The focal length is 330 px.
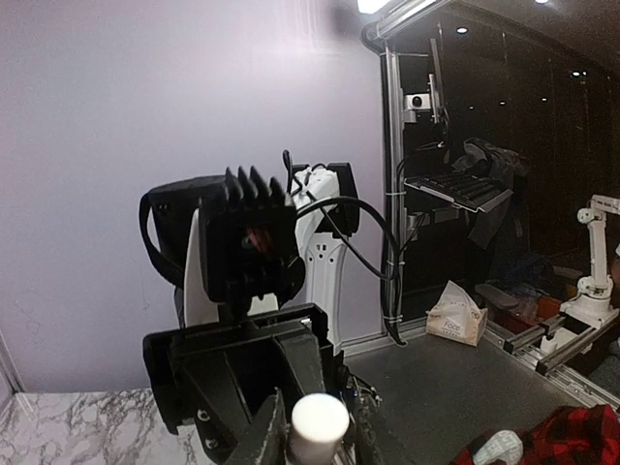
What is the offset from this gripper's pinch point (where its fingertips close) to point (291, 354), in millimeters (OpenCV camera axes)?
(-12, -1, 49)

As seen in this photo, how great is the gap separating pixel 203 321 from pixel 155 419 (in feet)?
1.75

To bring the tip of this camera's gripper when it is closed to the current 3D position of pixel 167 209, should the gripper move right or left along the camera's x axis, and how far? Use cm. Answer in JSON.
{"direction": "left", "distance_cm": 9.6}

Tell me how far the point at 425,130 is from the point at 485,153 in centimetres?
74.9

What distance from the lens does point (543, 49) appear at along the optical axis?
129.2cm

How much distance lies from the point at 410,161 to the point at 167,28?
0.59m

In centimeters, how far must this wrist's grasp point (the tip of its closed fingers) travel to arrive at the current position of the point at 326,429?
1.9

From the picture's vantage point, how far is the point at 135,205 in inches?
22.87

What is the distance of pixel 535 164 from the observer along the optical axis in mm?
1387

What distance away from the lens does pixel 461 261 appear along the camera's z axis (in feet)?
4.36

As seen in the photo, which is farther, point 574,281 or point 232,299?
point 574,281

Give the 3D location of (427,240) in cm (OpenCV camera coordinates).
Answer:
(27.5, 0.4, 77.7)

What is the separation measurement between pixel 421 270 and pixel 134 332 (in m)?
0.70

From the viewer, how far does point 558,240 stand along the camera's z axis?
158.7 centimetres

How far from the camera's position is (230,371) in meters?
0.13

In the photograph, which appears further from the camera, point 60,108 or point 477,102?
point 477,102

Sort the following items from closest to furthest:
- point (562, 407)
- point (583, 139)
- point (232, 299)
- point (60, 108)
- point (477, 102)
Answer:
point (232, 299)
point (562, 407)
point (60, 108)
point (477, 102)
point (583, 139)

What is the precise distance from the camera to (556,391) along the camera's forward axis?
493 millimetres

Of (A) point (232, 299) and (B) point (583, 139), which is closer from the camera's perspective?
(A) point (232, 299)

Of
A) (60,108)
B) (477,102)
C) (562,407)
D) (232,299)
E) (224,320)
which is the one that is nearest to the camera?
(232,299)

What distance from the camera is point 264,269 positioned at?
0.13 meters

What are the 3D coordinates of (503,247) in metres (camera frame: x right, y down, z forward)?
(0.893, 0.040, 1.390)

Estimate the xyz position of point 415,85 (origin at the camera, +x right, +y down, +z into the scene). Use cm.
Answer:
(22.3, -34.5, 66.0)

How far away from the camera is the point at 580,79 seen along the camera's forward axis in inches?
56.84

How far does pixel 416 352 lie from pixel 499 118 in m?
1.12

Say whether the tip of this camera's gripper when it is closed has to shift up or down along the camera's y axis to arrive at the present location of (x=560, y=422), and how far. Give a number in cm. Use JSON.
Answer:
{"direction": "down", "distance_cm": 25.4}

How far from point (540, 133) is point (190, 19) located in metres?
1.65
